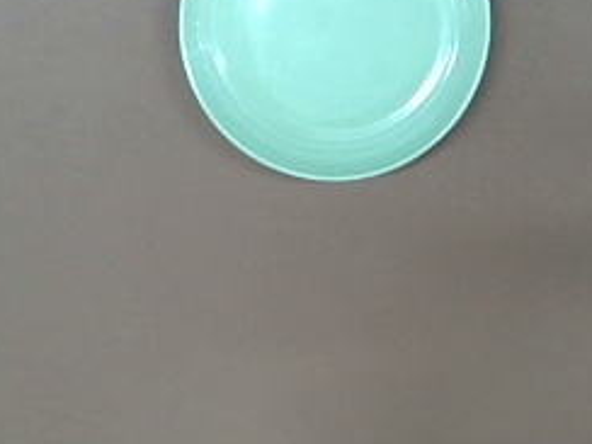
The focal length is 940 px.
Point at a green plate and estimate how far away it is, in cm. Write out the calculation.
Location: (336, 3)
Opposite edges: (180, 25), (488, 25)
Size in pixels = 488 - 180 = 308 px
Actual size ~ 19.8 cm
Depth = focal length * actual size / size in pixels = 940 * 19.8 / 308 = 60.4 cm
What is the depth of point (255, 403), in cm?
67.6
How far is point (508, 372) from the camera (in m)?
0.660
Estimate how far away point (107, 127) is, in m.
0.650
